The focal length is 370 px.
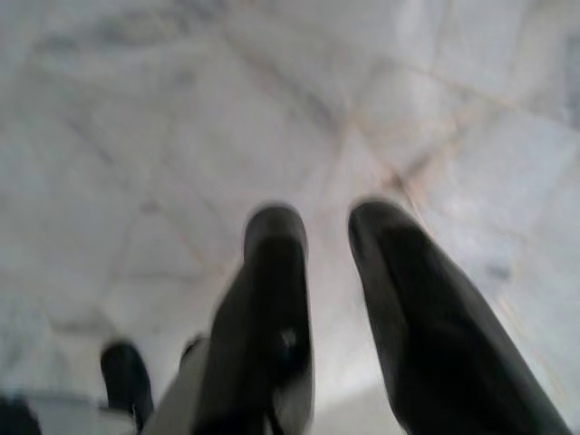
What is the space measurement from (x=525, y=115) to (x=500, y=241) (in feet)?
0.81

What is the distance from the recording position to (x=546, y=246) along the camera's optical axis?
2.199 ft

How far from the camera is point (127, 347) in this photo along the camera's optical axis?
653 millimetres

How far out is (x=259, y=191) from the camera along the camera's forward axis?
0.68 metres

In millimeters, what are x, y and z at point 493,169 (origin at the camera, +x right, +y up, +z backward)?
(379, 84, -682)

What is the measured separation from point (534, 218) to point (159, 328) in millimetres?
714

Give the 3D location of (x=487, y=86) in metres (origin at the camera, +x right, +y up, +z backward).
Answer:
(0.375, 0.244, -0.696)

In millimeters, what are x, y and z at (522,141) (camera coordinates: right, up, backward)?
(436, 136, -686)

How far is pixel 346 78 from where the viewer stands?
69.8 cm

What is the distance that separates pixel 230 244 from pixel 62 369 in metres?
0.38

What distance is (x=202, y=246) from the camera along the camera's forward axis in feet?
2.18

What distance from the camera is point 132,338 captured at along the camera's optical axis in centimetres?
65.6

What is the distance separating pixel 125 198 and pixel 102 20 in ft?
1.43

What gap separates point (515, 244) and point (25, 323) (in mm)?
905

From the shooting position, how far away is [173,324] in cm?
65.6

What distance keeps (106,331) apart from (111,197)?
0.24 metres

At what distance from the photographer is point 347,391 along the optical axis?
65.0 centimetres

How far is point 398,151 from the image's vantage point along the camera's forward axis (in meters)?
0.68
